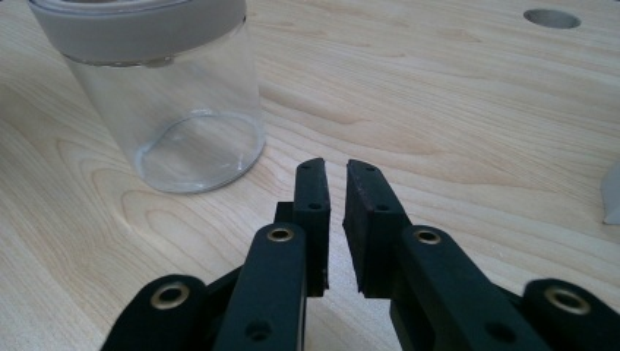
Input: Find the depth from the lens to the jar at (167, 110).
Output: Around 13.1 centimetres
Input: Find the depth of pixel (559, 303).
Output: Around 5.4 centimetres
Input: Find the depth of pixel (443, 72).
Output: Around 24.7 centimetres
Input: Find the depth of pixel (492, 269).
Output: Around 13.7 centimetres
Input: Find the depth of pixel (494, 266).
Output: Around 13.8 centimetres
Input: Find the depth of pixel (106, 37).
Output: Around 10.5 centimetres
